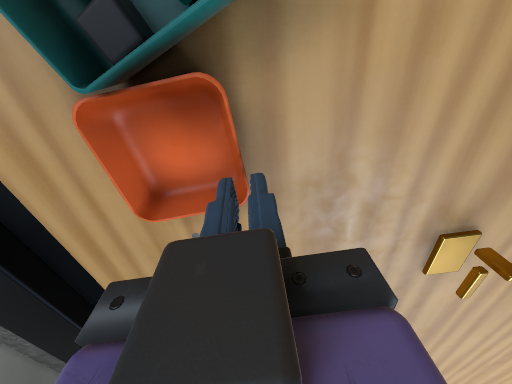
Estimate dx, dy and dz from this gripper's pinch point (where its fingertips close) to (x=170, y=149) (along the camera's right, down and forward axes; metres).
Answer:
(-0.070, -0.038, 0.028)

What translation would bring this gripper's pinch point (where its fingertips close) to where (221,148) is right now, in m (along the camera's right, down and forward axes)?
(-0.023, -0.039, 0.029)

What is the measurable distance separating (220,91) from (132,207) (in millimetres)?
128

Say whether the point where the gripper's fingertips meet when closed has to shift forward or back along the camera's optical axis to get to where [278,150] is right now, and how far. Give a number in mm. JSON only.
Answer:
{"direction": "forward", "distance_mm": 36}

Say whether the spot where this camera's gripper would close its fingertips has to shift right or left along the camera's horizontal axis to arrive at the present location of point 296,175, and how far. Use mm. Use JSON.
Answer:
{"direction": "right", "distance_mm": 51}

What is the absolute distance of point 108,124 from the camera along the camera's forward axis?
163mm

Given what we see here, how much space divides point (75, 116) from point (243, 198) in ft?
0.44

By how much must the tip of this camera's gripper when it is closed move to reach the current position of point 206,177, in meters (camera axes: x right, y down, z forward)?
(-0.041, -0.013, 0.045)

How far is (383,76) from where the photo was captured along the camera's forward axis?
0.16 m

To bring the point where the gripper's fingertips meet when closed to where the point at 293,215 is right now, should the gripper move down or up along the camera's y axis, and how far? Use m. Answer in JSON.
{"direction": "down", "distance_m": 0.029}

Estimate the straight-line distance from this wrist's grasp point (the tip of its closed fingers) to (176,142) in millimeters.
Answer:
80

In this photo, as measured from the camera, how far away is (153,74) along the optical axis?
15.6 centimetres

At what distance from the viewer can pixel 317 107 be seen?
174 millimetres

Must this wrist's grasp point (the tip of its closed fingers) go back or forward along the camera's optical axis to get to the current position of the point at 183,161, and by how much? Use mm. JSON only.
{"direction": "forward", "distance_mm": 35}

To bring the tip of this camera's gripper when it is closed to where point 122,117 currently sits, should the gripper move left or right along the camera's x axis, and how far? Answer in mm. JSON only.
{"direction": "left", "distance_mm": 102}

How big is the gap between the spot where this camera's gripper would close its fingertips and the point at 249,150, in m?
0.05

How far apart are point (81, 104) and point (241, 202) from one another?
133mm

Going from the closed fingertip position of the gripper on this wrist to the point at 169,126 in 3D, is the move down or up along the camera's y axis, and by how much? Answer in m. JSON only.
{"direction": "up", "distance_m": 0.056}

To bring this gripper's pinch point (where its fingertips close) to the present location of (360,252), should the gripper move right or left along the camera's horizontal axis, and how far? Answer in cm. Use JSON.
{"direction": "right", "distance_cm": 4.5}

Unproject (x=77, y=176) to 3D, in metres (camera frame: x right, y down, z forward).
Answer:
(-0.177, -0.015, 0.200)
